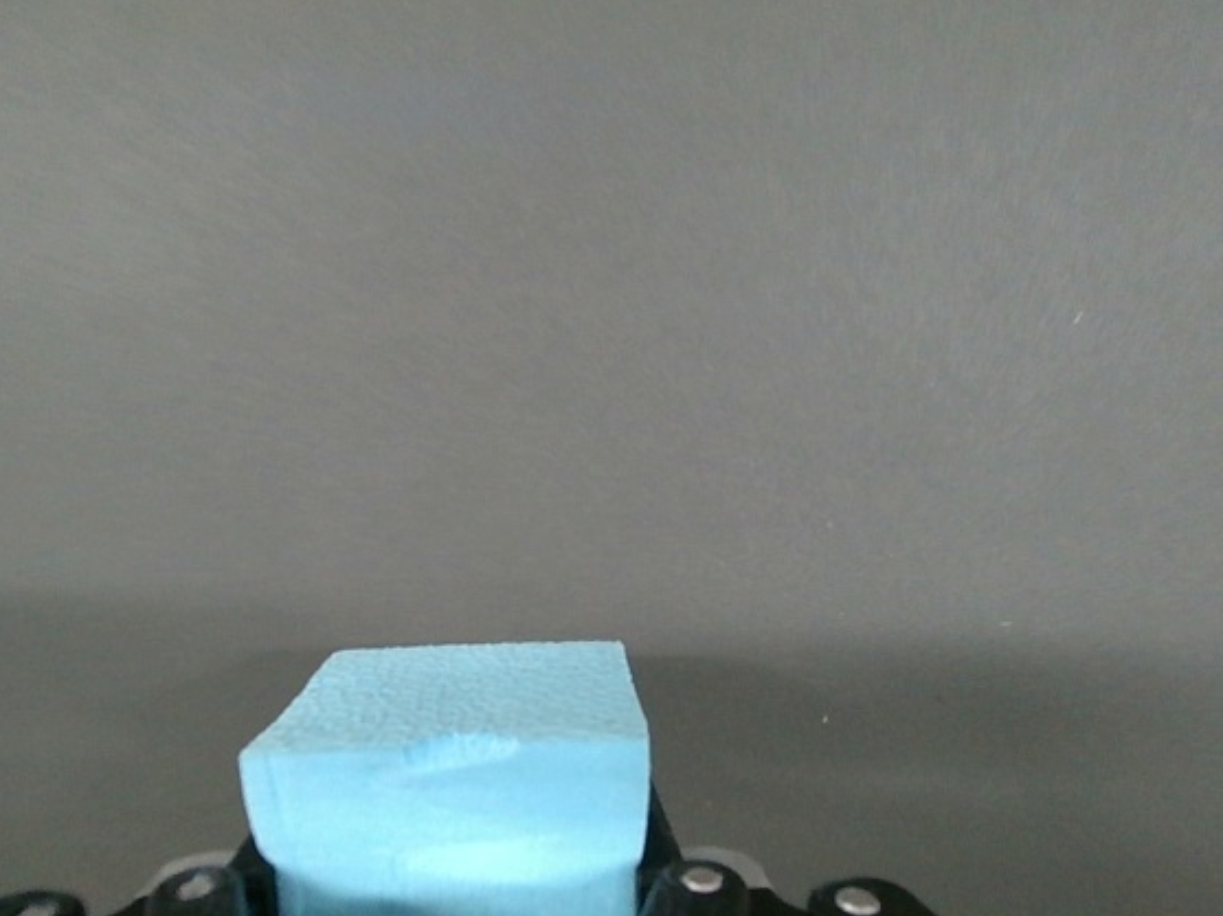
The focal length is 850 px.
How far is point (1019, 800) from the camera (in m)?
0.21
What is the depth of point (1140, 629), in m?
0.21
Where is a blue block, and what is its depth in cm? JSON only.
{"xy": [444, 798], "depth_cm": 11.8}
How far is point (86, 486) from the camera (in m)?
0.21
